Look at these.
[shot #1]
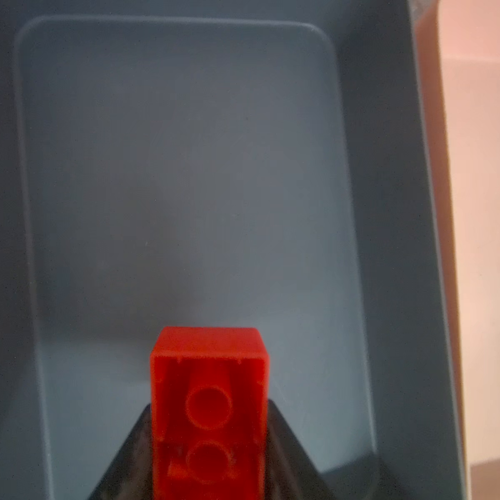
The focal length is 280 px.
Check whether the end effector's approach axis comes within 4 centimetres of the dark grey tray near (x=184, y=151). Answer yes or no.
no
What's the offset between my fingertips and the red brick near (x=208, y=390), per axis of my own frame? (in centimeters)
0.1 centimetres to the right / 2.5 centimetres up / 0.9 centimetres back
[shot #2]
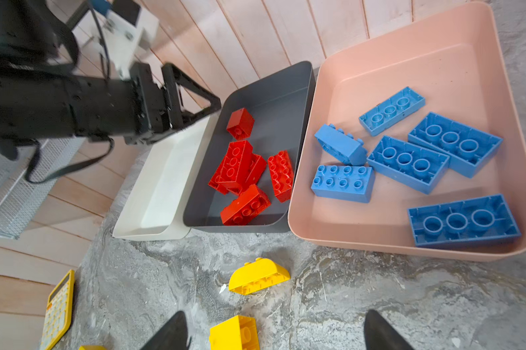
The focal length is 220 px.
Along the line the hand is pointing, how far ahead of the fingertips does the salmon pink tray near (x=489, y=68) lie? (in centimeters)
around 18.5 centimetres
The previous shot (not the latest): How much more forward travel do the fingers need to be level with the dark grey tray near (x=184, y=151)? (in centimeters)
around 9.0 centimetres
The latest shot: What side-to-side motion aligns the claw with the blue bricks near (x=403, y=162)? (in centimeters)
13.4 centimetres to the right
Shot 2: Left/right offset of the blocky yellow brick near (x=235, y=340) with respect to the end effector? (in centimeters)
3.6 centimetres to the left
